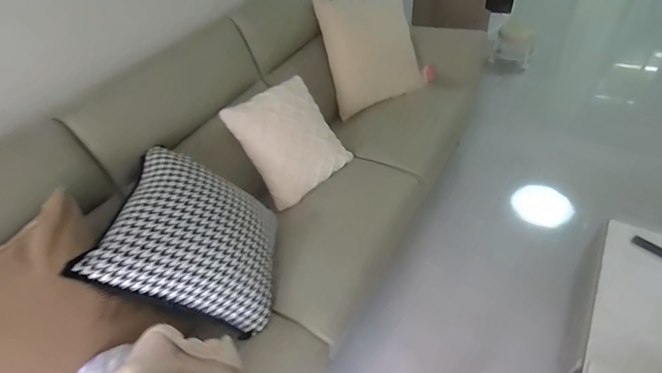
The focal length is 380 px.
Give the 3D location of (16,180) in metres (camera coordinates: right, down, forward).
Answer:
(-0.928, -0.016, 1.123)

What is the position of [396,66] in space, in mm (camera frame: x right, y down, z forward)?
(278, -503, 1636)

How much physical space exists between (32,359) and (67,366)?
3.02 inches

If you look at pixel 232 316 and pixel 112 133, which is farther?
pixel 112 133

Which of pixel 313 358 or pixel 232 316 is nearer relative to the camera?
pixel 232 316

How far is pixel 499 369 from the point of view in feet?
4.252

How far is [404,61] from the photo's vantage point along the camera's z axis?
1.635 m

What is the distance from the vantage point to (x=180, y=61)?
1.372 metres

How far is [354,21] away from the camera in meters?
1.530

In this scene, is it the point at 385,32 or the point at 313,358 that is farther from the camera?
the point at 385,32

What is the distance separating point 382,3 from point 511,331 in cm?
134.4

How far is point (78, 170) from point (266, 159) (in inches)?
24.48

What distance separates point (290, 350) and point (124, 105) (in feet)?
3.152

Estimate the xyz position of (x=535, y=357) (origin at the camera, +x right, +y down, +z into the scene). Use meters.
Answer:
(0.705, 0.589, 1.272)

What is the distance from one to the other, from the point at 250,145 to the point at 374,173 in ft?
1.515

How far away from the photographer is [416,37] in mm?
1753

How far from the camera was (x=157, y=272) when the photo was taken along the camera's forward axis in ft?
2.899

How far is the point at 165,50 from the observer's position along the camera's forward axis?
1455 millimetres

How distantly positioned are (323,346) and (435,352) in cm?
49.5

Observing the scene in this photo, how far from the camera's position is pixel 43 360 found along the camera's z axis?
0.825 metres

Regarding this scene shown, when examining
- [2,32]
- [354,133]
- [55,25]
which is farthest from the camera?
[354,133]

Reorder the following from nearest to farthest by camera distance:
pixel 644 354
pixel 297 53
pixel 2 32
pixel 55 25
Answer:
pixel 2 32, pixel 55 25, pixel 644 354, pixel 297 53

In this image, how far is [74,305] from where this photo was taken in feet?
2.712
